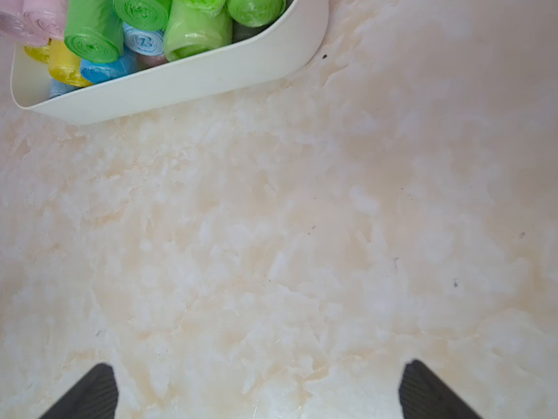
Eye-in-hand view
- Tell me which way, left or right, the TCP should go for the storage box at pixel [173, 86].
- The side of the gripper that the storage box at pixel [173, 86] is on is the left.
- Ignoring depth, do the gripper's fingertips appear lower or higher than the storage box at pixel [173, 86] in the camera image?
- The gripper's fingertips are lower in the camera image.
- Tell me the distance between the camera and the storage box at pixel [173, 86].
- The distance from the camera to the storage box at pixel [173, 86] comes out to 0.300 m.
